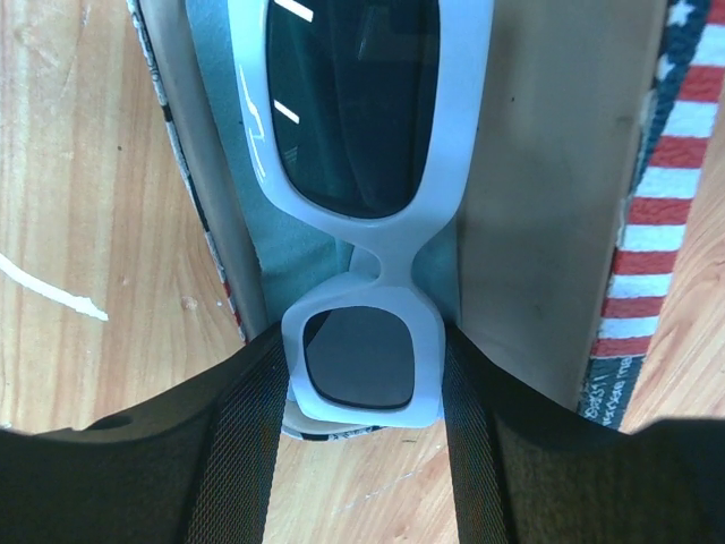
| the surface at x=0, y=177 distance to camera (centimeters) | 11.3 |
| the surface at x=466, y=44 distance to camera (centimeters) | 8.0 |
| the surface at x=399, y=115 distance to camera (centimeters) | 9.2 |
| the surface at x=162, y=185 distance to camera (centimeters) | 12.3 |
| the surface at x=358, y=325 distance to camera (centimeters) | 12.4 |
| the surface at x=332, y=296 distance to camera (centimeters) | 11.8 |
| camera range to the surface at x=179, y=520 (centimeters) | 6.7 |
